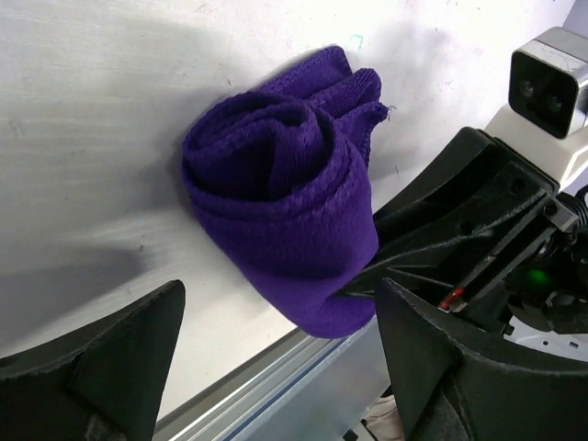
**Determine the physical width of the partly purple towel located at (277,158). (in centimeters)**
Close to 7.3 cm.

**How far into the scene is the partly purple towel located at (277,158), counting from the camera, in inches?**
Roughly 5.0 in from the viewpoint.

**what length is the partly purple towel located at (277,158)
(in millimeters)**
That's around 111 mm.

